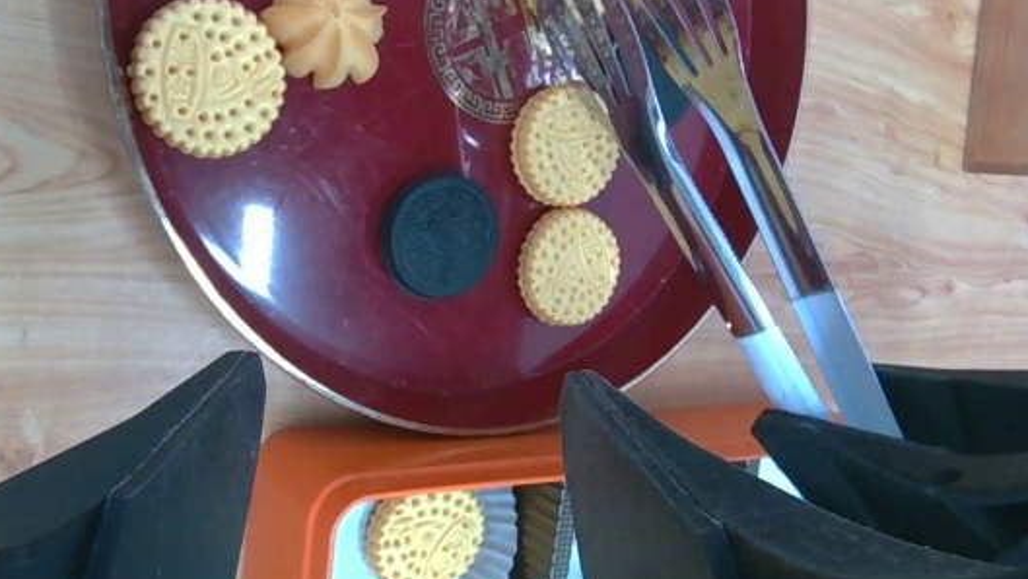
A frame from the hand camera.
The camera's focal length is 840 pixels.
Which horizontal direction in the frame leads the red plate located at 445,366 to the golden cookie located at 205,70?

Left.

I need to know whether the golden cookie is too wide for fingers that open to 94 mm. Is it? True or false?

False.

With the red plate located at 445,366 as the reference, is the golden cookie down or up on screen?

Up.

